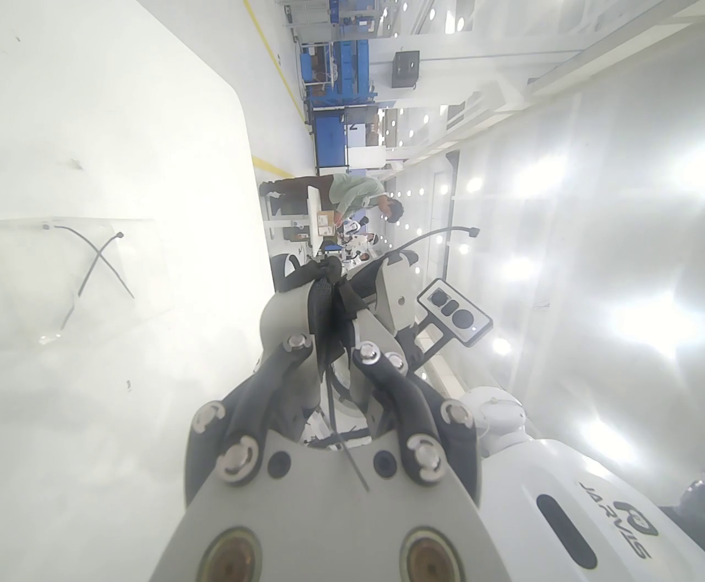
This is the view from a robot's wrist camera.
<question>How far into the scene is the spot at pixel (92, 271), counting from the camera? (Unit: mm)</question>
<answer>224 millimetres</answer>
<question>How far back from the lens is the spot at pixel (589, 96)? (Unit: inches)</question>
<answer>121.2 inches</answer>
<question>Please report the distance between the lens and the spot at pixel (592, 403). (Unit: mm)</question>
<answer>3110 millimetres</answer>
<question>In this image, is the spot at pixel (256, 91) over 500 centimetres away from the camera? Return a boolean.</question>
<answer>False</answer>
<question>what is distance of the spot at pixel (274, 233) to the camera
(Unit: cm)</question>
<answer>292.2 centimetres</answer>
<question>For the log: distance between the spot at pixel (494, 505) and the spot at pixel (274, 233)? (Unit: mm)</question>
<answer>2921 millimetres</answer>
